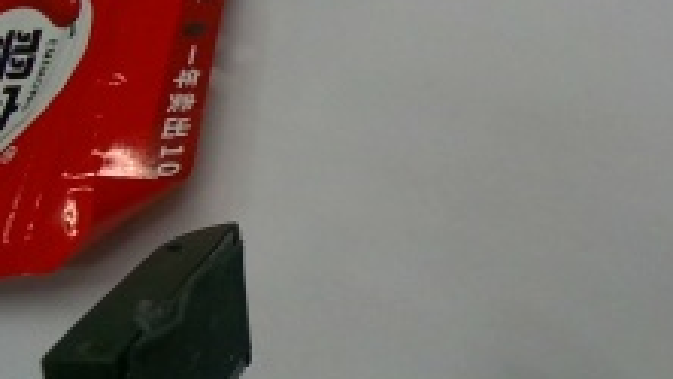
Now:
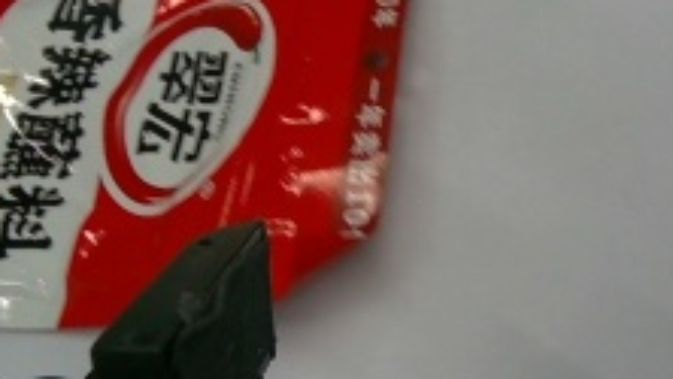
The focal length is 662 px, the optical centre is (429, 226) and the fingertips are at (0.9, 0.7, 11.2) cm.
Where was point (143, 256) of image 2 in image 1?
out of view
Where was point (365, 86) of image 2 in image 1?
[184, 53]
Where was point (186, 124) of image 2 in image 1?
out of view
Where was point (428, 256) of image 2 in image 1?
[246, 211]
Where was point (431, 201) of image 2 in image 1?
[251, 162]
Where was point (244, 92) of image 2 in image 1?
[56, 64]
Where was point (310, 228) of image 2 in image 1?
[116, 182]
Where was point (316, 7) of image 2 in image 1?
out of view
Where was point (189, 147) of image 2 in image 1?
out of view
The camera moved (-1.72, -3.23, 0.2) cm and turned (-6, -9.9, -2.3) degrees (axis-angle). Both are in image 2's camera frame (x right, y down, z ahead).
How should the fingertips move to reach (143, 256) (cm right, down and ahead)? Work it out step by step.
Same point in image 1: out of view, so can't triangulate
Depth by eye: about 19.2 cm
Right of the camera = (x - centre x) * depth / focal length = (143 - 429) * 19.2 / 662 = -8.3 cm
Down from the camera = (y - centre y) * depth / focal length = (256 - 226) * 19.2 / 662 = 0.9 cm
Offset = (right, down, depth) - fingertips = (-8.3, 0.9, 19.2) - (0.9, 0.7, 11.2) = (-9.2, 0.2, 8.0) cm
Is that point where the fingertips would close? no
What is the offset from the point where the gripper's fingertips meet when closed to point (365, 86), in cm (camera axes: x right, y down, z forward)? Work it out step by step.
Same point in image 1: (184, 53)
Lens distortion: small
Corrected for the turn = (184, 53) rotated by (6, 9.9, 2.3) degrees = (310, -21)
Parallax in y = -21 - 86 = -107 px
Pixels from centre = -21 - 226 = -247 px
Depth = (focal length * move down - pixels from centre * move ahead) / parallax = (662 * (-3.23) - (-247) * 0.2) / (-107) = (-2138.26 - (-49.4)) / (-107) = -2088.86 / (-107) = 19.5 cm
Right of the camera = (x - centre x) * depth / focal length = (365 - 429) * 19.5 / 662 = -1.9 cm
Down from the camera = (y - centre y) * depth / focal length = (86 - 226) * 19.5 / 662 = -4.1 cm
Offset = (right, down, depth) - fingertips = (-1.9, -4.1, 19.5) - (0.9, 0.7, 11.2) = (-2.8, -4.8, 8.3) cm
Is that point where the fingertips would close? no
